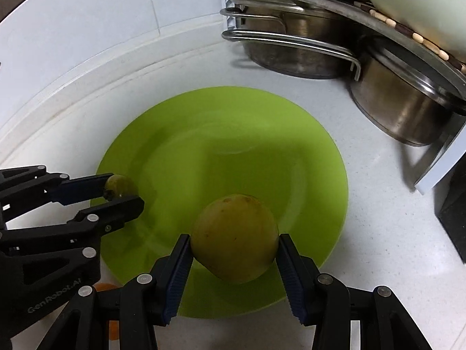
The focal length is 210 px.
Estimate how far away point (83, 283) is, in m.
0.068
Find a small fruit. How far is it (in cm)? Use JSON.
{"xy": [120, 183], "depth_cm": 14.0}
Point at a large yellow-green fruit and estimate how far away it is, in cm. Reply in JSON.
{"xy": [235, 237], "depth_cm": 9.8}
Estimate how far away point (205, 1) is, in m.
0.280
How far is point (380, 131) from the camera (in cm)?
20.3
